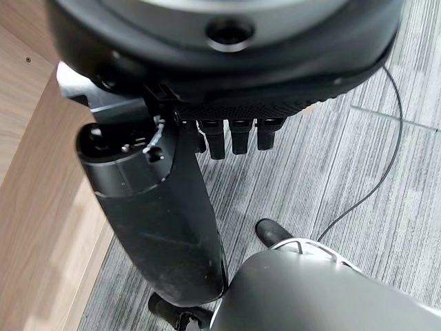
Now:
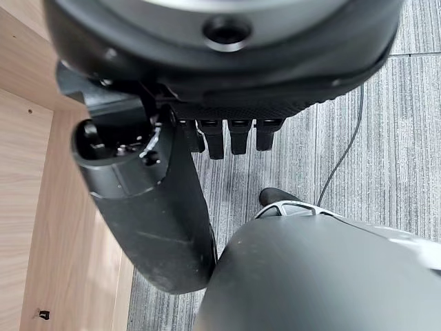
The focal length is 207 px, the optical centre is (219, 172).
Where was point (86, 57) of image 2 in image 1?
on the gripper
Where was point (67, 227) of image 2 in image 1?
[39, 201]
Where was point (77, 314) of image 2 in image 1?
[28, 297]
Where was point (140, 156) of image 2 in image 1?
moved
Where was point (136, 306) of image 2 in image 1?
[94, 300]
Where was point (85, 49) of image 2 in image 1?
on the gripper
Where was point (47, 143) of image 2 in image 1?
[39, 99]
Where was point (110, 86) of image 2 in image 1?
on the gripper
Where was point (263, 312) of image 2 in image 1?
out of view
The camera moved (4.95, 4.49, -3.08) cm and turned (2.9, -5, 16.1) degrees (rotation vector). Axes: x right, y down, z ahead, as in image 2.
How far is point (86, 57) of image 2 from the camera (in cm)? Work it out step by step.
Same point in image 1: it moves with the camera, so can't triangulate
Depth by eye: about 4.3 cm
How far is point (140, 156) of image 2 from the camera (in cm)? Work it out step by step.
Same point in image 1: it moved, so can't triangulate
Depth by eye: about 5.0 cm
